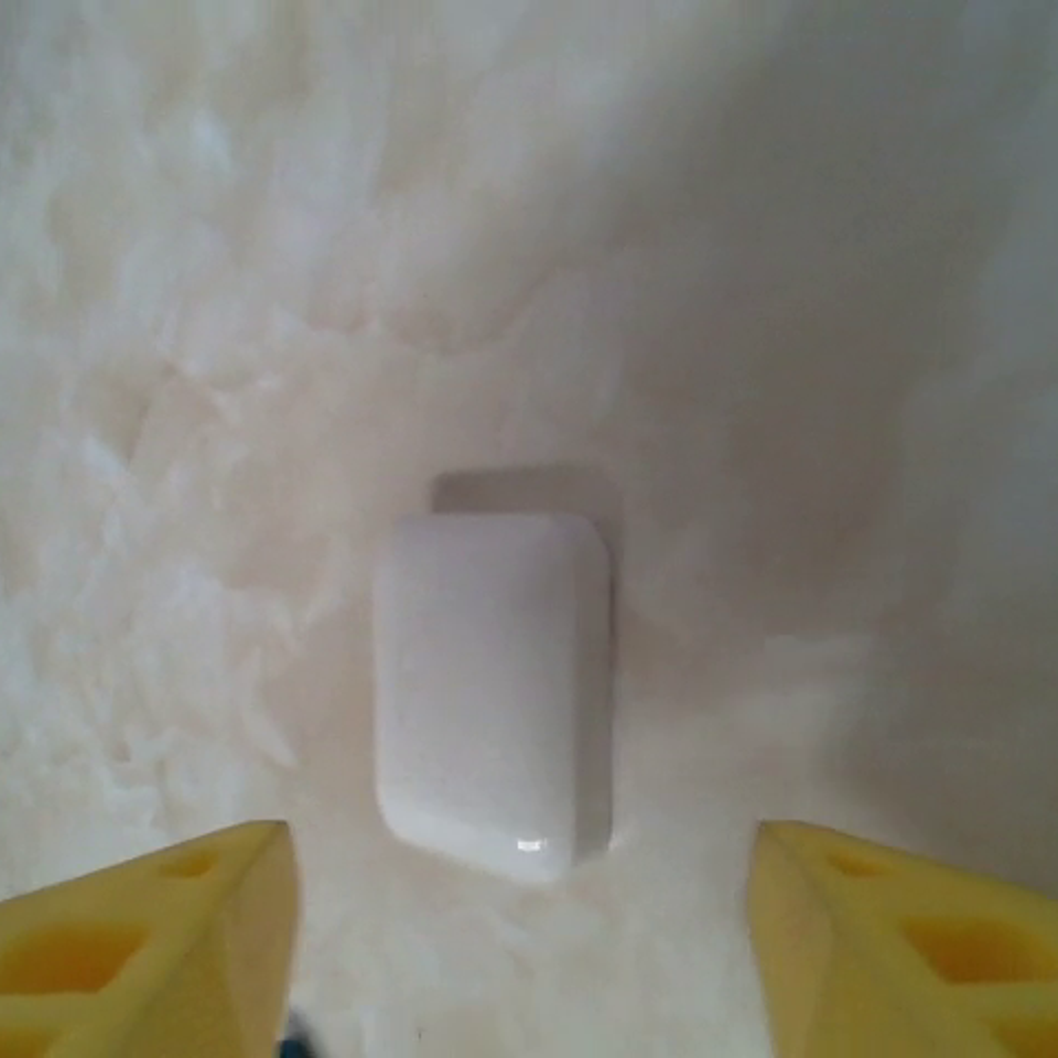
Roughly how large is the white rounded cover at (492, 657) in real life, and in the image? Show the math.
True size ≈ 5.1 cm
Endpoints: (492, 514), (492, 869)
Size in pixels = 869 − 514 = 355 px
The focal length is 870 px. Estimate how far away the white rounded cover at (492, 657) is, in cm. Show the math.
Distance = focal length × true size ÷ size in pixels = 870 × 5.1 ÷ 355 = 12.5 cm
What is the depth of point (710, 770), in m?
0.114
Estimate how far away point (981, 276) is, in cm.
9.2
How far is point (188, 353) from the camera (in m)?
0.196
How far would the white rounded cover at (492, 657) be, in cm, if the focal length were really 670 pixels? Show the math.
Distance = focal length × true size ÷ size in pixels = 670 × 5.1 ÷ 355 = 9.6 cm
